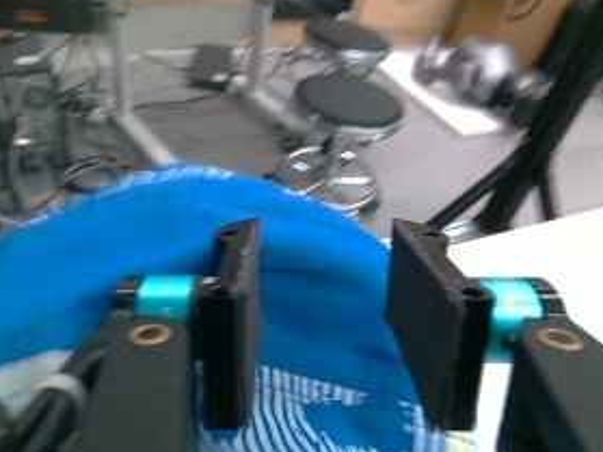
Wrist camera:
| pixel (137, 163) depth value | 1.61 m. |
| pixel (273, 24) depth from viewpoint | 2.60 m. |
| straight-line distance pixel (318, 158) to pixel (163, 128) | 0.64 m. |
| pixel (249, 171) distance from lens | 1.72 m. |
